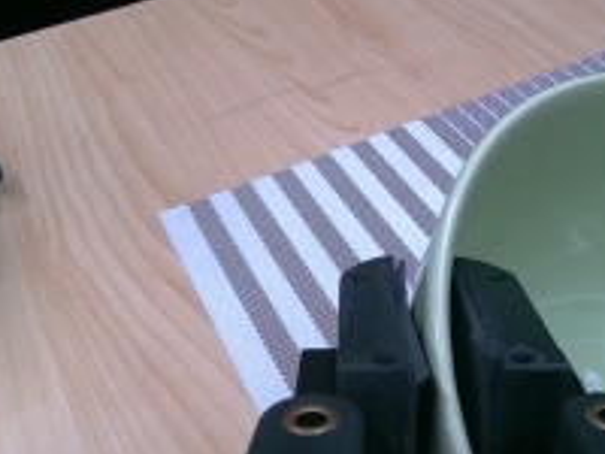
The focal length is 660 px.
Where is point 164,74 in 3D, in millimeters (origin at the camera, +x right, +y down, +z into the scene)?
(-83, -94, 422)

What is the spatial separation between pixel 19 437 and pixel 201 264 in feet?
0.333

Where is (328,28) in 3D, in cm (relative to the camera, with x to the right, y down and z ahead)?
(1.9, -13.2, 44.8)

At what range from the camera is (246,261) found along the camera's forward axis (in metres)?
0.307

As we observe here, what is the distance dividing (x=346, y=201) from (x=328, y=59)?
131 millimetres

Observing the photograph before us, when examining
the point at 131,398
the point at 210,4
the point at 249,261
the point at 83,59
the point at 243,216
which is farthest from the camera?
the point at 210,4

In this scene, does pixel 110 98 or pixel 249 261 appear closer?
pixel 249 261

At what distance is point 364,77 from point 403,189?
10.2 cm

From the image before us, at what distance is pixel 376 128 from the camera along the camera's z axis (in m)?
0.369

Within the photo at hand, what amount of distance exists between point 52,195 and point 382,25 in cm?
23.6

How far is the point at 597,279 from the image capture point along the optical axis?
0.465 ft

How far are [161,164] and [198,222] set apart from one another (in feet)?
0.167

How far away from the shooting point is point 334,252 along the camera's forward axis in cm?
30.7

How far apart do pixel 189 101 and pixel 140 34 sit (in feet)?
0.284

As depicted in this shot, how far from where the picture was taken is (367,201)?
1.078 feet

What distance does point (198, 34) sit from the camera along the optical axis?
1.481 ft

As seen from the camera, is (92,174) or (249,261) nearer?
(249,261)

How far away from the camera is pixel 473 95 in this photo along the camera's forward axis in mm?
386

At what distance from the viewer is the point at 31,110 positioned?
1.328 feet

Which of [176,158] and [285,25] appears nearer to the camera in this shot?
[176,158]

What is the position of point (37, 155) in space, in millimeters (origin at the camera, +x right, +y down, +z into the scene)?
(-142, -38, 375)

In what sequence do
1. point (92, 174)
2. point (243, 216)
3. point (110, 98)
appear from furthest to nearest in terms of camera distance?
point (110, 98) → point (92, 174) → point (243, 216)

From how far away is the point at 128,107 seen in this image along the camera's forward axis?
0.399 m
